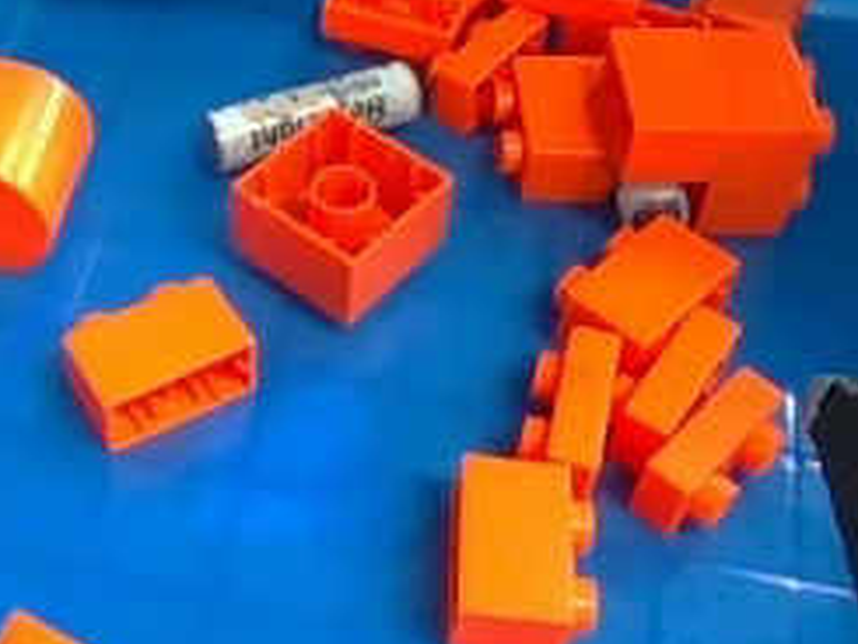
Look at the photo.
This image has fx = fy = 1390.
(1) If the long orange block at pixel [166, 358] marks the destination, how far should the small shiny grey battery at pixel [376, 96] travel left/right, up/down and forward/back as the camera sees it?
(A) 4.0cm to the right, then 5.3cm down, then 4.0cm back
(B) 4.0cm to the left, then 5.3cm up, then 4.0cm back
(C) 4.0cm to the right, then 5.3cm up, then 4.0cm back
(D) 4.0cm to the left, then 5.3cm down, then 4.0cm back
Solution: D
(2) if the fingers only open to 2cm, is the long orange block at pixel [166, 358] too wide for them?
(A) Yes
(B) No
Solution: A
